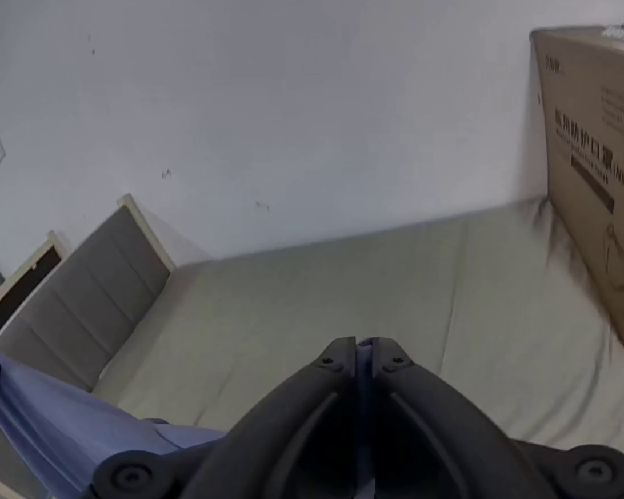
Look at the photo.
Which is nearer in depth, the surface at x=214, y=9 or the surface at x=290, y=170? -> The surface at x=214, y=9.
Let me know the depth of the surface at x=424, y=326. No need to be exact. Say it as you would aloud. -> Six hundred seventy-seven millimetres.
Distance of the surface at x=332, y=197 relative to the surface at x=403, y=182? No need to be exact. Say it as you would aloud. -> Two hundred thirty millimetres.
Need depth of the surface at x=332, y=197 from the camera. No need to be exact. Say it as you would aloud. -> One thousand thirteen millimetres.
